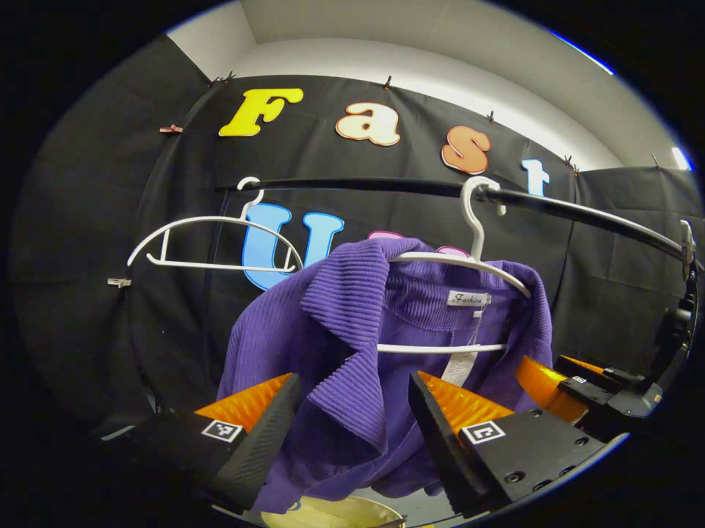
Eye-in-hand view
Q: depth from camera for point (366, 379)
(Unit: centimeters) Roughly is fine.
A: About 13 cm.
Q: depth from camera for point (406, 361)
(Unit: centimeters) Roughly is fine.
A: About 23 cm.
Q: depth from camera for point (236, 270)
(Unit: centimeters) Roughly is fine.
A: About 71 cm.
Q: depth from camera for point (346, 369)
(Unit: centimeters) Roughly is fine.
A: About 13 cm.
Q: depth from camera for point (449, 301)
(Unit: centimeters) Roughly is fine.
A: About 22 cm.
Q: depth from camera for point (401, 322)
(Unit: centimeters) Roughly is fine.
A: About 22 cm.
